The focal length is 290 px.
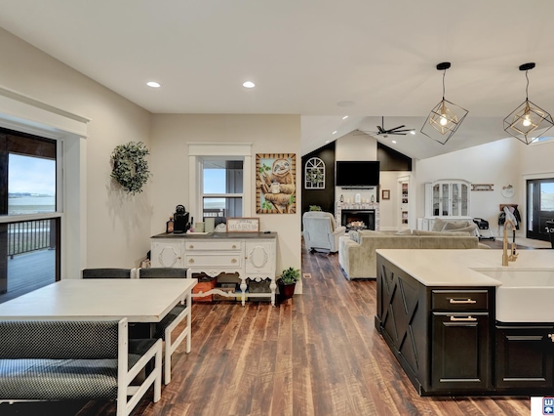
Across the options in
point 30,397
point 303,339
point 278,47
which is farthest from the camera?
point 303,339

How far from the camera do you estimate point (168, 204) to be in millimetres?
4402

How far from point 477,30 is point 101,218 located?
3.81m

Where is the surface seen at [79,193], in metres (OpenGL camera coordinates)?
(-1.92, 0.14, -2.95)

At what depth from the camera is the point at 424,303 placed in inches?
79.6

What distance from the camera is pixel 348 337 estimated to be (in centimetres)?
302

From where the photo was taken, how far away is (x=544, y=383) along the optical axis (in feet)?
6.44

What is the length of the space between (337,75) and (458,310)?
2.29 meters

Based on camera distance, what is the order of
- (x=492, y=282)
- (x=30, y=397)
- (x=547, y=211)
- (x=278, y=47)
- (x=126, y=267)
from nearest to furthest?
(x=30, y=397) → (x=492, y=282) → (x=278, y=47) → (x=126, y=267) → (x=547, y=211)

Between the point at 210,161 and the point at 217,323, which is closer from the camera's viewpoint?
the point at 217,323

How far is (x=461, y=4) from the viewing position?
174 centimetres

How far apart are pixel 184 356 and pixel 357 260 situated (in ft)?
10.9

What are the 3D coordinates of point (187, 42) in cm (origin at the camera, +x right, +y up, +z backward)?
(-69, 129, -231)

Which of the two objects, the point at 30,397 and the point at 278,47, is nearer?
the point at 30,397

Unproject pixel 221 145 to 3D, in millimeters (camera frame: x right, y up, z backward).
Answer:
(-799, 907, -4332)

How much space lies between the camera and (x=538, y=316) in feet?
6.29

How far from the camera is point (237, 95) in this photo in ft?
11.5

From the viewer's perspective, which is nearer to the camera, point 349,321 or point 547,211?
point 349,321

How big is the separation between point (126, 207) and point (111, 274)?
4.18 ft

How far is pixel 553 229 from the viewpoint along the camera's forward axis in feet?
20.2

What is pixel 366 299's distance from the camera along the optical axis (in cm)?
419

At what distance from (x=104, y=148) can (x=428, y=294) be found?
3459mm

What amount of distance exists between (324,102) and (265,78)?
99 centimetres
